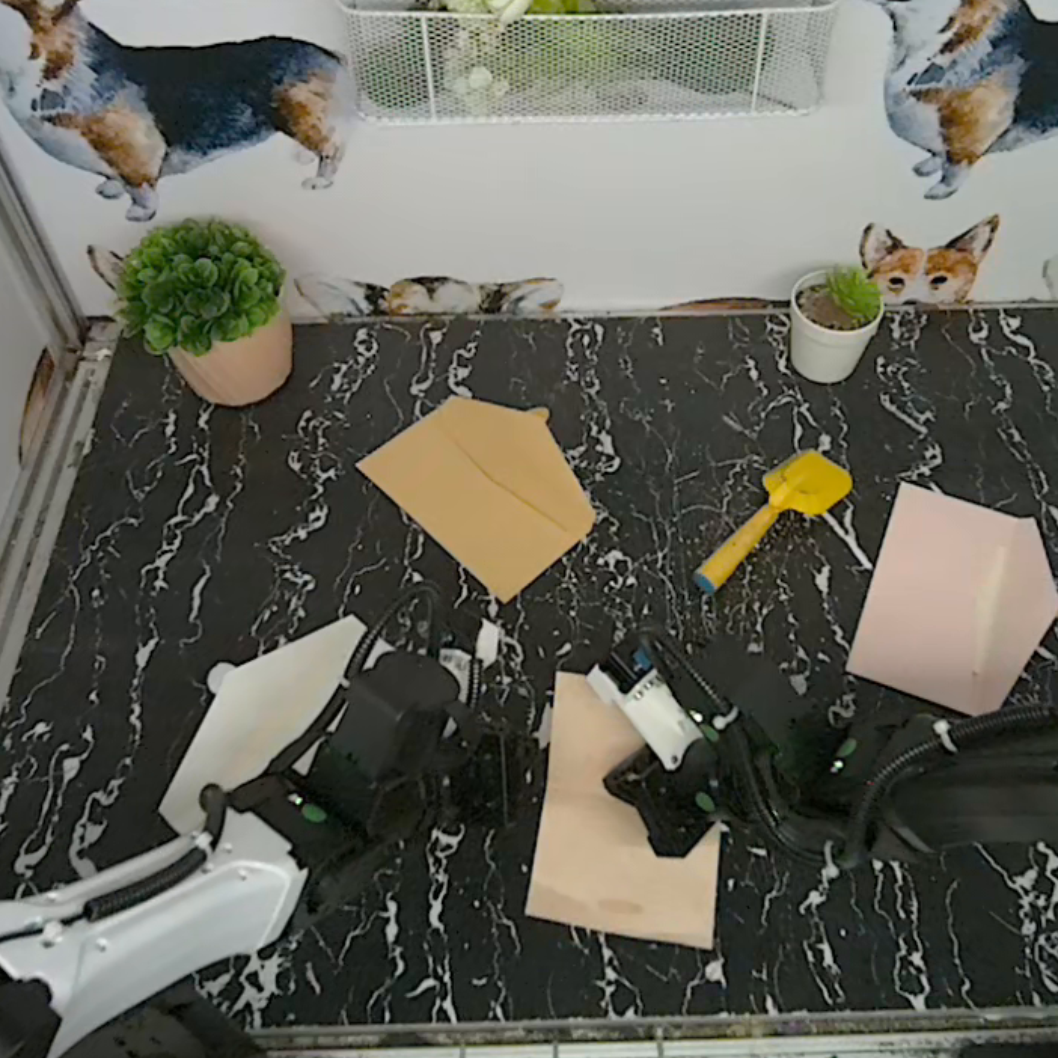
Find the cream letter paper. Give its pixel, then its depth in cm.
(597, 856), 87.3 cm
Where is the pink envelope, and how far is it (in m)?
(965, 600), 1.008 m
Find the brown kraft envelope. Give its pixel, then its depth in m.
(495, 483), 1.091 m
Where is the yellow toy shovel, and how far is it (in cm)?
(810, 484), 108.9 cm
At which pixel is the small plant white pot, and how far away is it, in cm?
(835, 306), 112.5 cm
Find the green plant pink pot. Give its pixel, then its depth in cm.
(207, 299), 103.8 cm
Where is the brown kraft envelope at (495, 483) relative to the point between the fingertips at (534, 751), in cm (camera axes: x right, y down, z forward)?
-4.3, -19.4, 22.1
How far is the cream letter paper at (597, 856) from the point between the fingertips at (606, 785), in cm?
5.3
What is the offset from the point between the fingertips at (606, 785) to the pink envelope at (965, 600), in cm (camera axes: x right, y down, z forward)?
32.6, -12.6, 12.0
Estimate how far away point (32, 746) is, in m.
0.93
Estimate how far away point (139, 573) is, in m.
1.04
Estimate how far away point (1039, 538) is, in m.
1.04
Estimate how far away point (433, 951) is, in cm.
82.6
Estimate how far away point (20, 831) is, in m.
0.89
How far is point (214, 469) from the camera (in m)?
1.12
